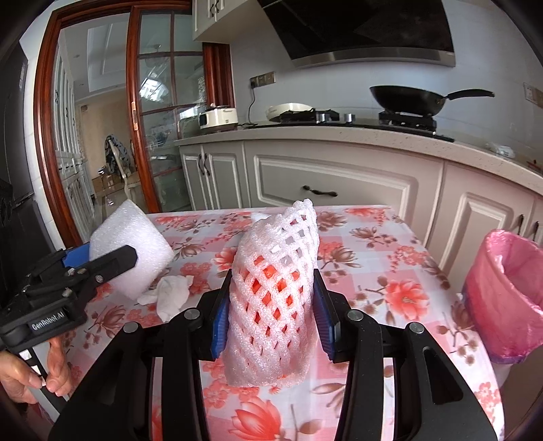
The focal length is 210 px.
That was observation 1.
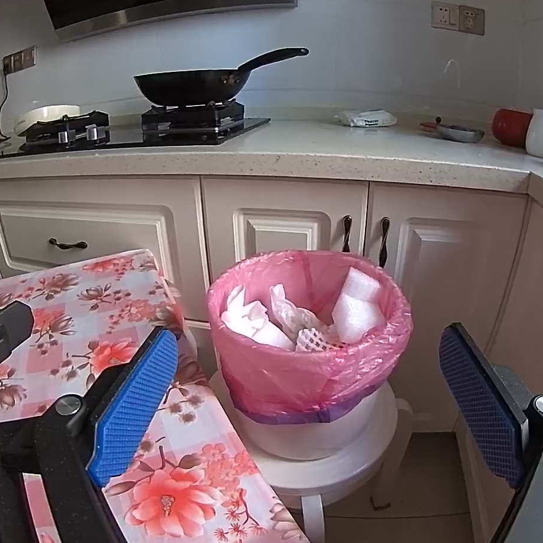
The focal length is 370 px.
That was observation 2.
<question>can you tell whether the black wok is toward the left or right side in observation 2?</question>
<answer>left</answer>
